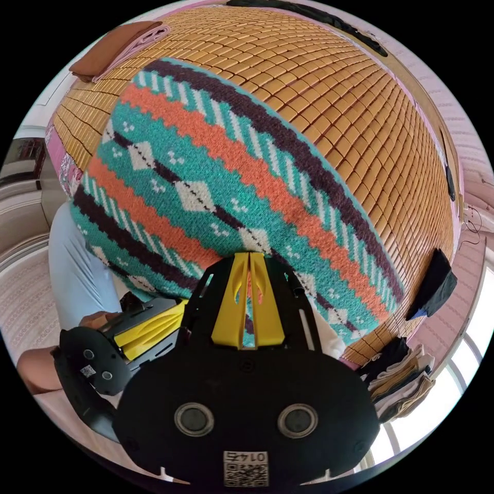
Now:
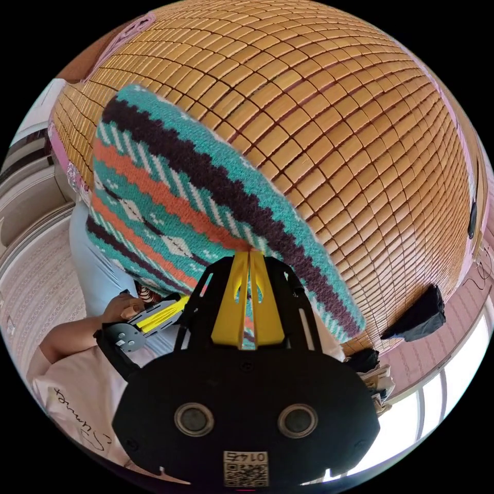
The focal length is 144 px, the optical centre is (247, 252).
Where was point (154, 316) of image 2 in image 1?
[140, 327]
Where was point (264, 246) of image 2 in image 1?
[306, 184]
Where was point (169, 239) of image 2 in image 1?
[183, 188]
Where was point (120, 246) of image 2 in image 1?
[107, 219]
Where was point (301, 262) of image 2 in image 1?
[342, 206]
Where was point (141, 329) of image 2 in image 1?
[122, 349]
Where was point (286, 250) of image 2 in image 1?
[327, 191]
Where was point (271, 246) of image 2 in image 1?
[313, 185]
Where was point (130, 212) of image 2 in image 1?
[137, 160]
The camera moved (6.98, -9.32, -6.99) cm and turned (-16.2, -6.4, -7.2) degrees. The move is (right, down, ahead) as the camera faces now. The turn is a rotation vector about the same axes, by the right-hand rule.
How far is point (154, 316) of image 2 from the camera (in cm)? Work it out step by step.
Match in image 1: (140, 327)
Lens distortion: too large to triangulate
Depth by eye: about 23.4 cm
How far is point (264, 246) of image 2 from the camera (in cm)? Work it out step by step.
Match in image 1: (306, 184)
Lens distortion: too large to triangulate
Depth by eye: about 17.9 cm
